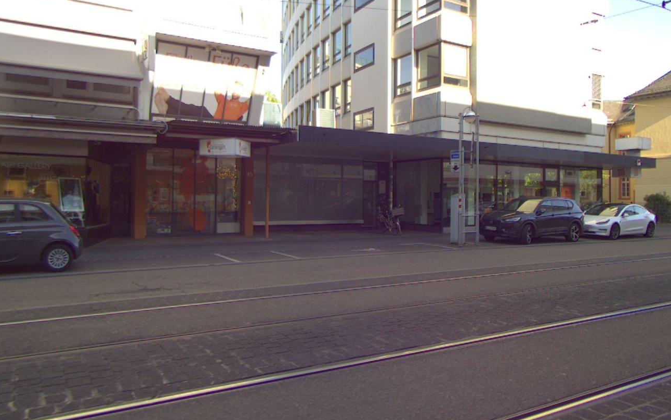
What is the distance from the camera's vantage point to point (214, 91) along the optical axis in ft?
58.6

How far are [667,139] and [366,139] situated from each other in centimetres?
3039

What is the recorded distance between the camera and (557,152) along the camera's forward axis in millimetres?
23673

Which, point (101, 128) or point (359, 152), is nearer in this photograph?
point (101, 128)

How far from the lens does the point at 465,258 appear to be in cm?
1251

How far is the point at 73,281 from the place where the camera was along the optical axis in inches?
356

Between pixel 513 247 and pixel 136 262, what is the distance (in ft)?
34.5

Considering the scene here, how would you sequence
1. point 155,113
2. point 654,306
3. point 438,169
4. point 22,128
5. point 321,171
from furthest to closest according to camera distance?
point 321,171, point 438,169, point 155,113, point 22,128, point 654,306

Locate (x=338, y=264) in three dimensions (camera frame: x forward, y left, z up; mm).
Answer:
(11554, -50, -1163)

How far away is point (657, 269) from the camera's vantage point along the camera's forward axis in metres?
9.94

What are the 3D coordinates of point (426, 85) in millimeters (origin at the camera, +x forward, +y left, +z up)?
(22896, -4098, 5369)

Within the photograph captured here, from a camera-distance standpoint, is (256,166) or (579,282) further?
(256,166)

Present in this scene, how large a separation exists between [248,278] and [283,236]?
8.68 meters

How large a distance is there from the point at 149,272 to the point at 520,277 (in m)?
7.00

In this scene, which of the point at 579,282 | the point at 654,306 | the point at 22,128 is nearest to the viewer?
the point at 654,306

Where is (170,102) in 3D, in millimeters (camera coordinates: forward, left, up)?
(17254, 5674, 3548)

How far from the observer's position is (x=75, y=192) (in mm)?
14904

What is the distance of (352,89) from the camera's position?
27872 millimetres

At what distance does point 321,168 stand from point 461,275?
51.8 ft

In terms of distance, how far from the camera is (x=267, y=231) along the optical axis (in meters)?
19.5

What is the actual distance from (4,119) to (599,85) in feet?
93.4

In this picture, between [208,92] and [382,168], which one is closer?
[208,92]

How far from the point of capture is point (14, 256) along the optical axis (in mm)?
10141
